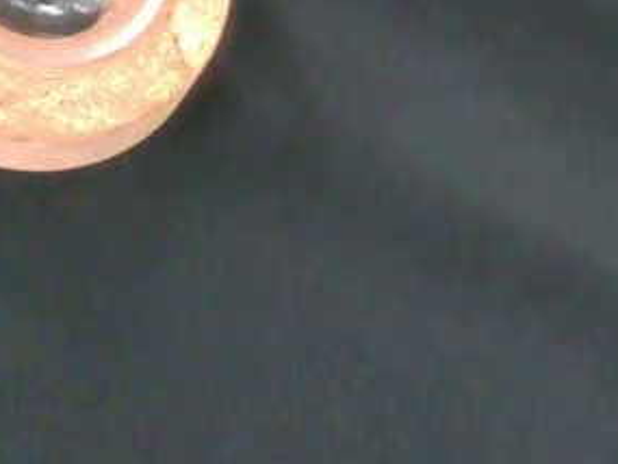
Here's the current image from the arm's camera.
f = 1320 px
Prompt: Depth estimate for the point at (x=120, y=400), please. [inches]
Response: 11.6

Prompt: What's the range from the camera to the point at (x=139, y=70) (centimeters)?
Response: 28.1

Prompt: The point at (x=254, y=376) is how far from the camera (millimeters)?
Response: 304

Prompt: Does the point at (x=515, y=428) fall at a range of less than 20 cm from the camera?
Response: No

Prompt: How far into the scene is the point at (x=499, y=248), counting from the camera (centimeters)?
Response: 33.1

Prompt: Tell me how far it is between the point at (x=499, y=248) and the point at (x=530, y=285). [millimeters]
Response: 12

